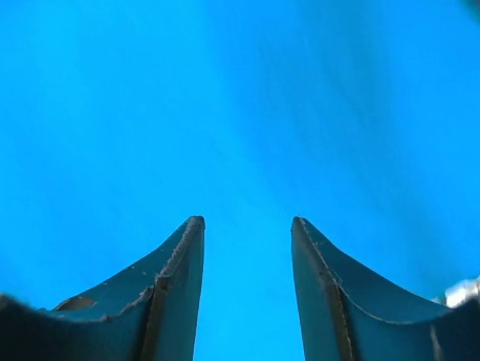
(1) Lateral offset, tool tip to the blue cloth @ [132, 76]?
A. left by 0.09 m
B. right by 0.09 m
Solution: A
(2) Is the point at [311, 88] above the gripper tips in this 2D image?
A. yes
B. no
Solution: A
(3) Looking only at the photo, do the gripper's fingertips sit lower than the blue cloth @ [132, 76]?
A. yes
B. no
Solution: A
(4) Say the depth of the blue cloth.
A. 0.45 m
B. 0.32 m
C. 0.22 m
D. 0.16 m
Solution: B
